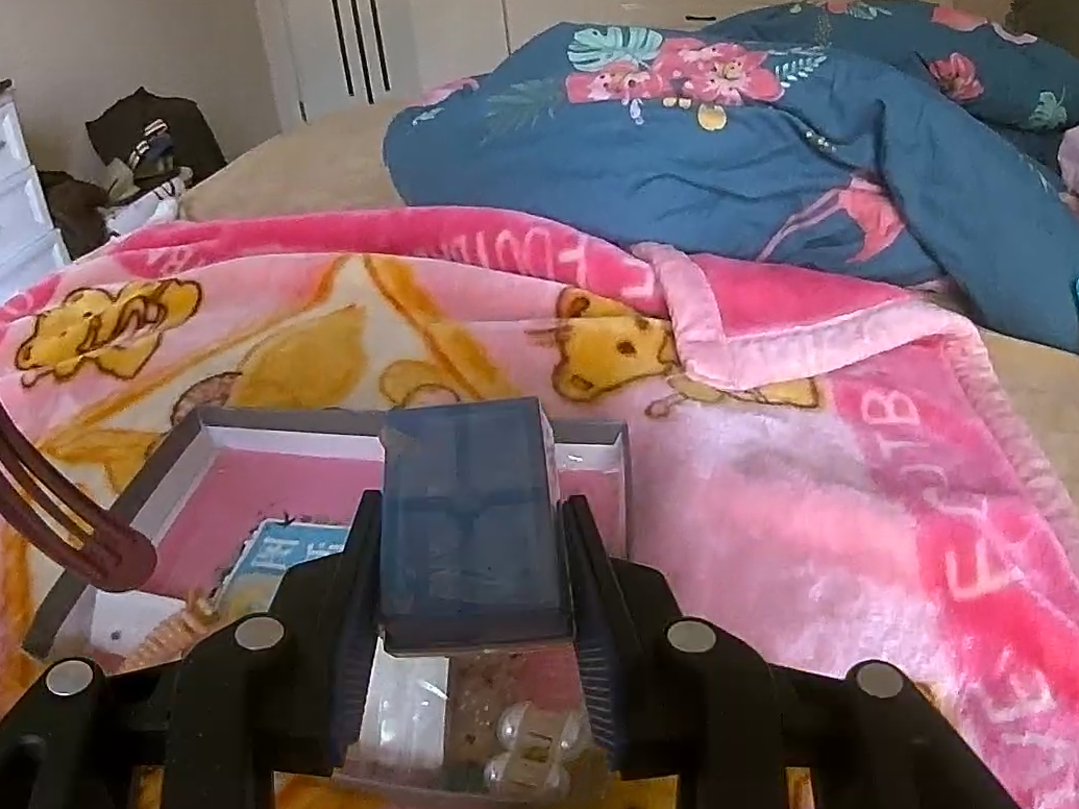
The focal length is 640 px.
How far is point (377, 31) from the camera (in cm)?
300.6
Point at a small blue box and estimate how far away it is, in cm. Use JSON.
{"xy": [470, 537], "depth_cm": 10.2}
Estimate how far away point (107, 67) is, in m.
2.002
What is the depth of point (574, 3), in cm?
228.7
